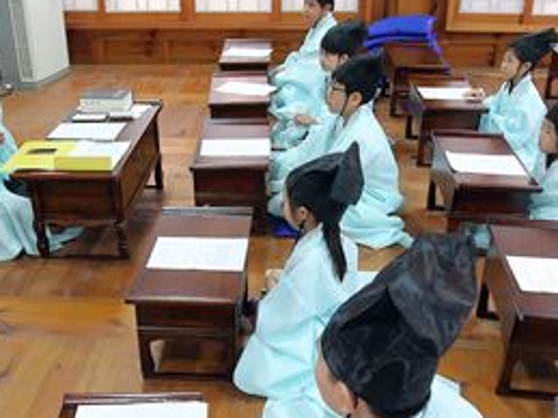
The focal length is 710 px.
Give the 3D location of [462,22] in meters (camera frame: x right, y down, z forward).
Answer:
(1.97, -1.95, 7.85)

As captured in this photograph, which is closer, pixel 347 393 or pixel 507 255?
pixel 347 393

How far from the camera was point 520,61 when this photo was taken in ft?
16.6

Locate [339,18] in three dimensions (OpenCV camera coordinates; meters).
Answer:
(0.67, -1.98, 7.93)

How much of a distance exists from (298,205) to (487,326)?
1435mm

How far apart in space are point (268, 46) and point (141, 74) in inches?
73.1

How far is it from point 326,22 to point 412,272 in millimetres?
4763

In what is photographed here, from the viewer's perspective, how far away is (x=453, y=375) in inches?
123

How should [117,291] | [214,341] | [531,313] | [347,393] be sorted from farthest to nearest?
[117,291] > [214,341] > [531,313] > [347,393]

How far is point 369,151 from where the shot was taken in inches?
162

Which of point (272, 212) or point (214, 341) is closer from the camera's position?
point (214, 341)

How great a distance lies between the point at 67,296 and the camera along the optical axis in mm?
3790

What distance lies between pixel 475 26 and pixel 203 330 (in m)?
5.98

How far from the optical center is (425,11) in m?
7.87

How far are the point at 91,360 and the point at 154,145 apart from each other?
1.96 m

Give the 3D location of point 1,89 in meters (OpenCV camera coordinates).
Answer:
(-2.58, -1.07, 7.16)

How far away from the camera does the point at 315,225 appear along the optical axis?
2698mm

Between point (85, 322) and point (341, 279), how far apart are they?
149cm

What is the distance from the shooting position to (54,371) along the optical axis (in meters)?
3.17

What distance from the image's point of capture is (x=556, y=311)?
269 cm

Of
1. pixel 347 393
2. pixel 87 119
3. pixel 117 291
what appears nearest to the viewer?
pixel 347 393

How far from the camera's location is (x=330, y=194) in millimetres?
2548

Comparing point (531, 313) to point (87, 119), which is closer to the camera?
point (531, 313)
